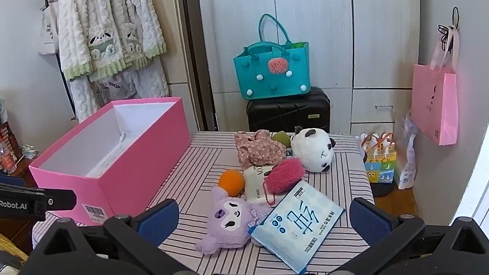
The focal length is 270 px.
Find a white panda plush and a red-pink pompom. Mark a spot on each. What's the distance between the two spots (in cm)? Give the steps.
White panda plush: pixel (312, 145), depth ≈ 43.2 cm
Red-pink pompom: pixel (284, 174), depth ≈ 37.4 cm
Gap in the image plane ≈ 6.4 cm
Depth gap = 43.2 - 37.4 = 5.8 cm
Straight-line distance = sqrt(gap in the image plane^2 + depth gap^2) = sqrt(6.4^2 + 5.8^2) = 8.6 cm
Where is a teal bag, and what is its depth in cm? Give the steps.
Pixel: (269, 70)
Edges: (233, 58), (308, 52)
Size in pixels = sqrt((308 - 233)^2 + (58 - 52)^2) = 75 px
Physical size ≈ 30.6 cm
Depth = focal length * physical size / size in pixels = 270 * 30.6 / 75 = 110.2 cm
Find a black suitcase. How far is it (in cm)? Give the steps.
Pixel: (283, 113)
Edges: (246, 108), (330, 109)
Size in pixels = sqrt((330 - 246)^2 + (109 - 108)^2) = 84 px
Physical size ≈ 34.9 cm
Depth = focal length * physical size / size in pixels = 270 * 34.9 / 84 = 112.2 cm
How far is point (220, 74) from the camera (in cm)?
127.2
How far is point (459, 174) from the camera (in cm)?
74.8
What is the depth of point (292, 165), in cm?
37.8
